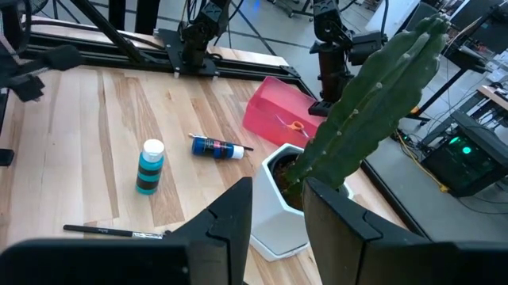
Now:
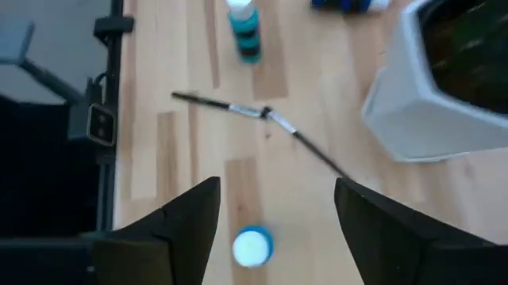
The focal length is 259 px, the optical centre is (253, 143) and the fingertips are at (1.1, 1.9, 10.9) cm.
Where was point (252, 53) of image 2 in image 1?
[150, 186]
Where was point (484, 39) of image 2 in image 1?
[299, 179]
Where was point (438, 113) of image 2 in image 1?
[292, 218]
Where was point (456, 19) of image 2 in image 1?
[285, 168]
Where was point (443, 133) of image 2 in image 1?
[296, 231]
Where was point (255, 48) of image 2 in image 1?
[154, 183]
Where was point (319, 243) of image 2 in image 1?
out of view
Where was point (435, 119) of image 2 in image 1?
[291, 222]
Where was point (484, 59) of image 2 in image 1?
[301, 189]
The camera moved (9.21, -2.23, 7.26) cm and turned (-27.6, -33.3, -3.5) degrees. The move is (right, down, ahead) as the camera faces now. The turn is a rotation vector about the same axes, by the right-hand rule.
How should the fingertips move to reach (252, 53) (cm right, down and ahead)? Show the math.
Same point in image 1: (150, 186)
Lens distortion: small
With the camera's turn undone = (150, 186) rotated by (27.6, 33.3, 3.5) degrees = (310, 54)
Parallax in x = 310 - 252 = 58 px
Pixels from centre = 310 - 253 = 57 px
Depth = (focal length * move right - pixels from centre * move ahead) / parallax = (259 * 9.21 - 57 * 7.26) / 58 = (2385.39 - 413.82) / 58 = 1971.57 / 58 = 34.0 cm
Right of the camera = (x - centre x) * depth / focal length = (252 - 253) * 34.0 / 259 = -0.1 cm
Down from the camera = (y - centre y) * depth / focal length = (53 - 143) * 34.0 / 259 = -11.8 cm
Offset = (right, down, depth) - fingertips = (-0.1, -11.8, 34.0) - (1.1, 1.9, 10.9) = (-1.2, -13.7, 23.1) cm
Is that point where the fingertips would close? no
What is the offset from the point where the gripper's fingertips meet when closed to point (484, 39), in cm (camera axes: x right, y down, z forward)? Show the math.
Same point in image 1: (299, 179)
Lens distortion: small, but the parallax is too slight for a reliable depth
Depth ≈ 16.4 cm
Right of the camera ≈ 14.8 cm
Down from the camera ≈ -6.7 cm
Offset = (right, down, depth) - fingertips = (14.8, -6.7, 16.4) - (1.1, 1.9, 10.9) = (13.7, -8.6, 5.5) cm
Is that point where the fingertips would close? no
